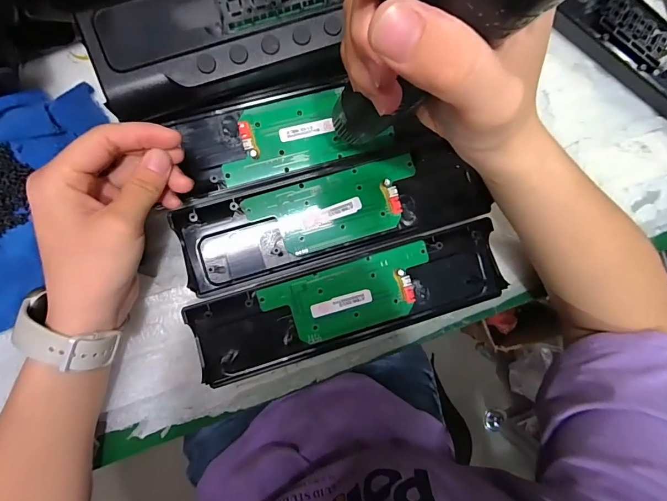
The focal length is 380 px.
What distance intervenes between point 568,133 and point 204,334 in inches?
13.64

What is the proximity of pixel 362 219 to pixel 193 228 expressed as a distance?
0.433 feet

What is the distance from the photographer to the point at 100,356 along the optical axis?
228 mm

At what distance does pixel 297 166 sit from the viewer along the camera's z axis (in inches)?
11.73

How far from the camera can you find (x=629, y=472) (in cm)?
21.1

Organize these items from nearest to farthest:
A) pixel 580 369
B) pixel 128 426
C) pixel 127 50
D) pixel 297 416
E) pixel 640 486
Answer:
1. pixel 640 486
2. pixel 127 50
3. pixel 580 369
4. pixel 128 426
5. pixel 297 416

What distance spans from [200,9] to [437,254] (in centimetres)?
24.2

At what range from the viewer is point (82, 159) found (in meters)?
0.21

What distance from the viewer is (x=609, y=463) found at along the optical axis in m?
0.22

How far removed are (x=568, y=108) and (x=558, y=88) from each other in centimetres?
1.9

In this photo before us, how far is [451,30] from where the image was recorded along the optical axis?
110 mm

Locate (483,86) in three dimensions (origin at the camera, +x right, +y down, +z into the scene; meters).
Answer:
(0.047, -0.052, 0.119)

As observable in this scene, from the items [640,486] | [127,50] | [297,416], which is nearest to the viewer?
[640,486]

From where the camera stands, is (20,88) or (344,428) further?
(344,428)

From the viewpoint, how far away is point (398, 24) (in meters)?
0.11

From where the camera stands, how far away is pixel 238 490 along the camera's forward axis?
40.0cm

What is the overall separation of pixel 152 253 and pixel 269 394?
5.78 inches

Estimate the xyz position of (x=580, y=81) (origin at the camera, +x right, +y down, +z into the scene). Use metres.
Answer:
(0.214, -0.146, 0.328)

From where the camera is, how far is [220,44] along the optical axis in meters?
0.25

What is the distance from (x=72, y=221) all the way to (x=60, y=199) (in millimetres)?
13

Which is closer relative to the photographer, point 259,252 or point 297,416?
point 259,252

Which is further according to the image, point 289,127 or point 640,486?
point 289,127

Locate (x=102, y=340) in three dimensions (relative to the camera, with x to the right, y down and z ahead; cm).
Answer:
(-13.7, 5.4, 22.5)
